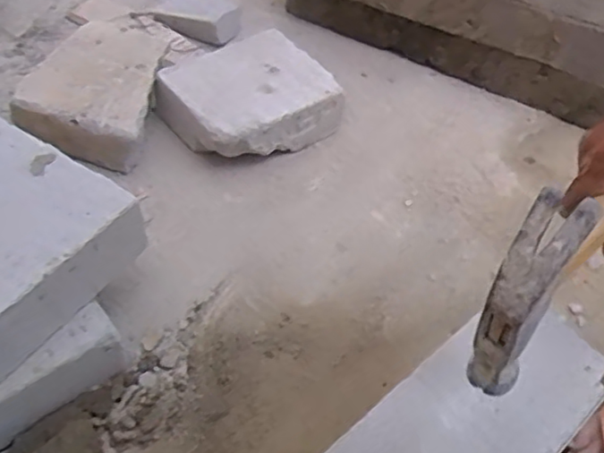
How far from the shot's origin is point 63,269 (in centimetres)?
53.3

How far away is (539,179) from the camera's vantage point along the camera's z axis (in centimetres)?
86.6

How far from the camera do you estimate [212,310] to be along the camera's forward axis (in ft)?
2.259

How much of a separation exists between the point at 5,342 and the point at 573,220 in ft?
1.445

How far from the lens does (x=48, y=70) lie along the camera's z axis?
0.810 m

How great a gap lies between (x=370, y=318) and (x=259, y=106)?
30.9cm

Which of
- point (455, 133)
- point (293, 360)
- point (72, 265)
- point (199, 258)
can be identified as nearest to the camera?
point (72, 265)

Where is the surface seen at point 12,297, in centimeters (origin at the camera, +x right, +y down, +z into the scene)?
(-23.2, 5.7, 50.1)

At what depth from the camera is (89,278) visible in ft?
1.864

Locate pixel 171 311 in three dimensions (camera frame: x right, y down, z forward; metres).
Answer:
(-0.143, 0.094, 0.681)

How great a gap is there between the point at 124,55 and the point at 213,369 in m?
0.460

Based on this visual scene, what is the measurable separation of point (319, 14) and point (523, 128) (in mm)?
391

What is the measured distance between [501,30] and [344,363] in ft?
1.824

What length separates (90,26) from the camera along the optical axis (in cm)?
91.0

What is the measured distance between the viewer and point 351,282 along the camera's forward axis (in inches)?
28.51

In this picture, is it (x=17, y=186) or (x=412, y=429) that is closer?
(x=412, y=429)

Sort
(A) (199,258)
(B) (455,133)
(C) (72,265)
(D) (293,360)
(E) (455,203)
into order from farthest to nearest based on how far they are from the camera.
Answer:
(B) (455,133) > (E) (455,203) > (A) (199,258) > (D) (293,360) > (C) (72,265)

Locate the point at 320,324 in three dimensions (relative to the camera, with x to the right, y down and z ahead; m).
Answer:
(0.021, 0.108, 0.683)

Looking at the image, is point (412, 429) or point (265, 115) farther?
point (265, 115)

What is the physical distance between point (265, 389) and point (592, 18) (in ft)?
2.094

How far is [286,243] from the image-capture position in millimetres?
754

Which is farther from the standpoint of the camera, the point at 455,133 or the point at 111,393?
the point at 455,133

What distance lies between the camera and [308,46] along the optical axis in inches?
40.85
